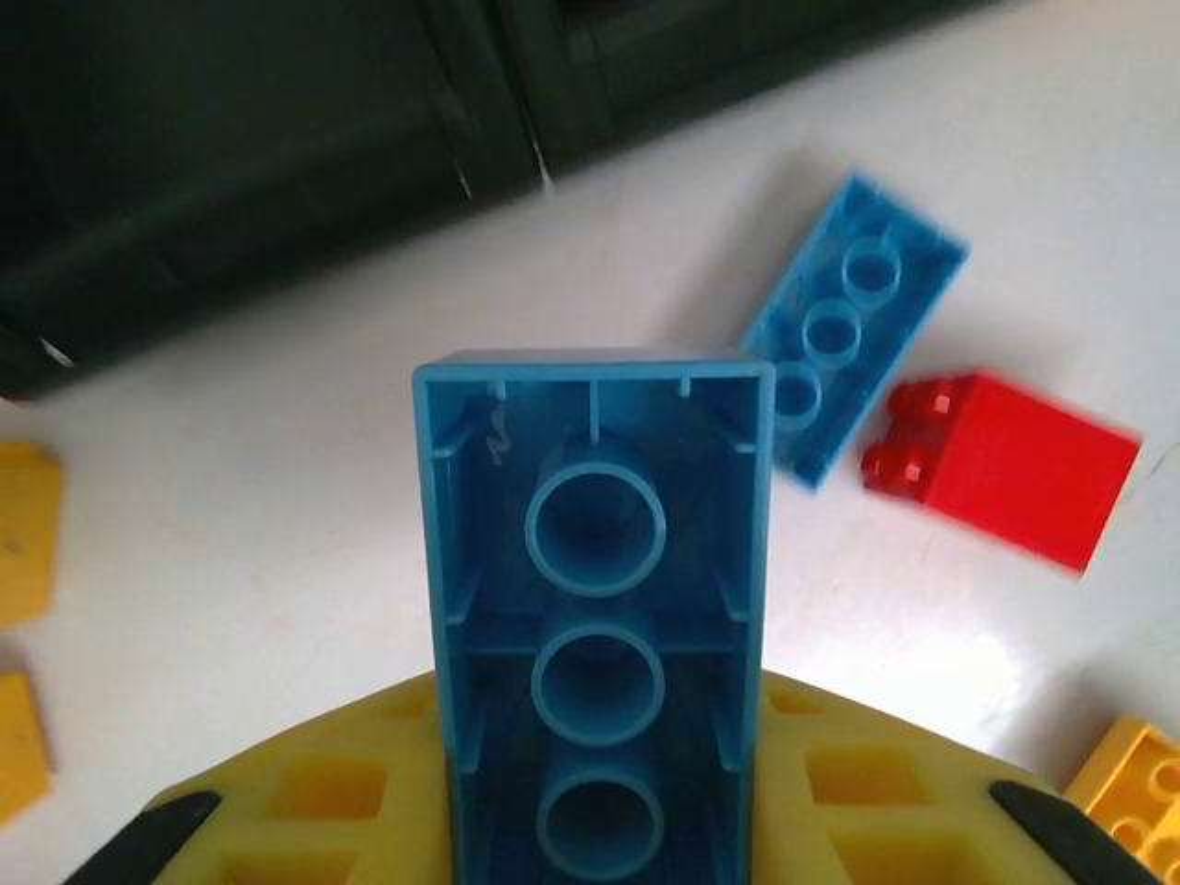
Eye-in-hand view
Does moving the red lego at (1029, 471) to the image centre require decreasing its x-coordinate?
Answer: yes
If you rotated this photo by 180 degrees, would the blue brick at (583, 801) be the lower of the two, compared with the red lego at (1029, 471)?
Answer: no
Approaching the red lego at (1029, 471) to sweep it apart from the blue brick at (583, 801): come at it from the left or right, in camera terms?
Answer: left
